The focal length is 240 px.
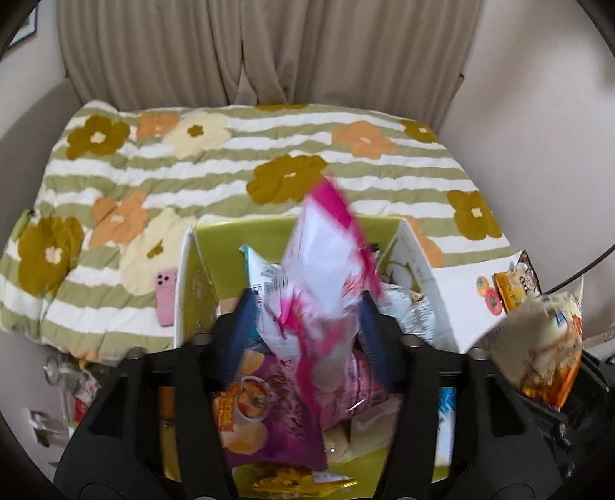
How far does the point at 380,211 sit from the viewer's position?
2.239ft

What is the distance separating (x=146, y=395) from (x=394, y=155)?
3.217 feet

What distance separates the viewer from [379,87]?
998mm

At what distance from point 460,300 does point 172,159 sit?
90.0cm

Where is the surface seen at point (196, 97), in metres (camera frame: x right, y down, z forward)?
(-0.494, -0.624, 0.834)

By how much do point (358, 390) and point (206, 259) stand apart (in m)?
0.21

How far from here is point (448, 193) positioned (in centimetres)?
77.4

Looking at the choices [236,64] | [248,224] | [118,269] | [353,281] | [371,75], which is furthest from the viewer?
[371,75]

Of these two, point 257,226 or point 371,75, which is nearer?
point 257,226

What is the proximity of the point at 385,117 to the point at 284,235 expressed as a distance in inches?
42.53

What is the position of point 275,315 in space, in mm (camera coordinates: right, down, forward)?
(-17, 41, 119)

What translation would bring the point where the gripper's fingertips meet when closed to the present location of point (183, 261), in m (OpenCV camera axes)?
(-0.111, -0.013, 0.061)

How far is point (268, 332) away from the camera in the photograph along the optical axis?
119 mm

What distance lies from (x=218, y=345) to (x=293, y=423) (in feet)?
0.39

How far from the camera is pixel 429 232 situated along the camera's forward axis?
663 millimetres

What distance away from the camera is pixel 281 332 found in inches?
4.63

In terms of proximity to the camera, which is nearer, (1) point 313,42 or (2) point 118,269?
(2) point 118,269

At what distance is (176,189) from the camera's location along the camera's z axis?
0.63 meters

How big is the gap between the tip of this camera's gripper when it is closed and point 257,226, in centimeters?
12.2

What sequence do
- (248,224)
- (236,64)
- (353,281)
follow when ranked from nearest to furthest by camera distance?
(353,281)
(248,224)
(236,64)

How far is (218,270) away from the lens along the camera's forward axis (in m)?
0.25

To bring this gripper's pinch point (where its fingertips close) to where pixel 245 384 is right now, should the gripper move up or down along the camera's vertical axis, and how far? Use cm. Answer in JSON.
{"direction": "down", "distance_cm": 7.0}

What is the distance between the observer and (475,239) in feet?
2.16

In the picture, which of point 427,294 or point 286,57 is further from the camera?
point 286,57

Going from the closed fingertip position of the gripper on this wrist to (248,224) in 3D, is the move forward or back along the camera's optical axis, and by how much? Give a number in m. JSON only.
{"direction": "forward", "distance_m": 0.097}

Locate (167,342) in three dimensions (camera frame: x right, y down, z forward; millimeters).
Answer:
(-286, 212, 384)

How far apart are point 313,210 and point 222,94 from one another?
1.01 metres
